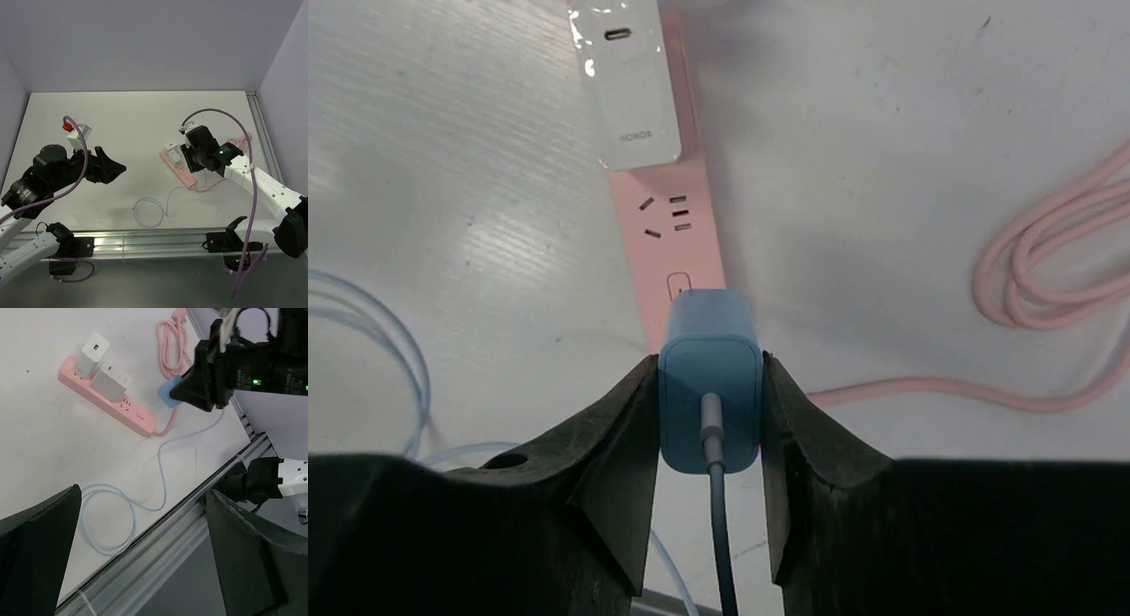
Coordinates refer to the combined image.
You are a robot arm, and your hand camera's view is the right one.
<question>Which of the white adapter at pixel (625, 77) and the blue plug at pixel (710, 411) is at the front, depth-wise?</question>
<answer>blue plug</answer>
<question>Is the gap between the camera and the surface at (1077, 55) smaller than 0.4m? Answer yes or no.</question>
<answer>yes</answer>
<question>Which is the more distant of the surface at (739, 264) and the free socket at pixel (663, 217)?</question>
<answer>surface at (739, 264)</answer>
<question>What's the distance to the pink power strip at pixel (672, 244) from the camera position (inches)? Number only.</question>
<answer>9.3</answer>
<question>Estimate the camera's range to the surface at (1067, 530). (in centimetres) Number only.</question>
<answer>3.3</answer>
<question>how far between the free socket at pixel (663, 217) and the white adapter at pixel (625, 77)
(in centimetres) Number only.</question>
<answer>7.6</answer>
